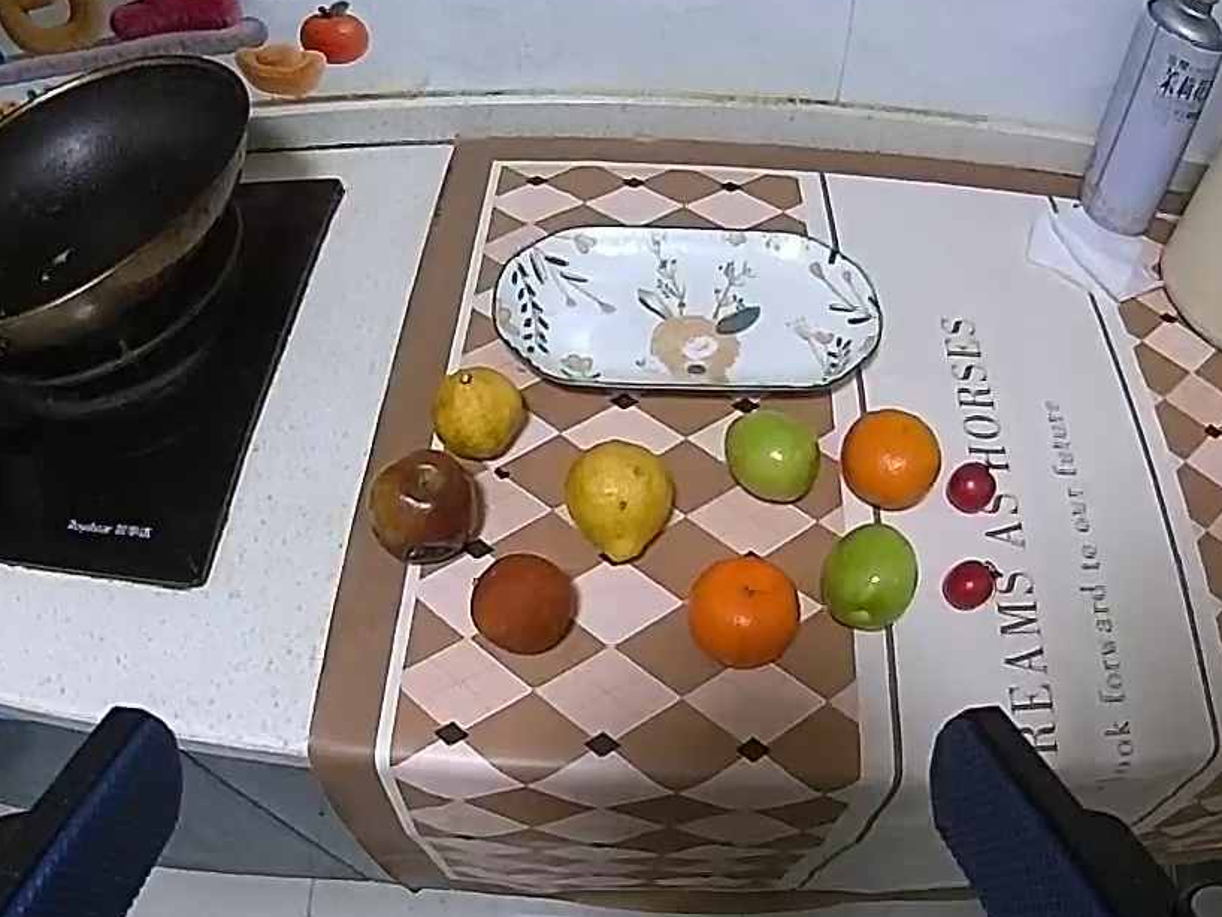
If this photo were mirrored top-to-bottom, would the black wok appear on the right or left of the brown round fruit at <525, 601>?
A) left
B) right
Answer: A
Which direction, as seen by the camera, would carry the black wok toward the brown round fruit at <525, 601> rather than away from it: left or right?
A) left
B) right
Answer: B
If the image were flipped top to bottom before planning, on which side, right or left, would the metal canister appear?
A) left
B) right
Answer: B
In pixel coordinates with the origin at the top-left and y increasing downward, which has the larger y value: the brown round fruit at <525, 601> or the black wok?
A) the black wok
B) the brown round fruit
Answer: B
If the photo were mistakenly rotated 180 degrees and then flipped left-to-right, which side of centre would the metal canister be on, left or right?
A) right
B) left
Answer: A
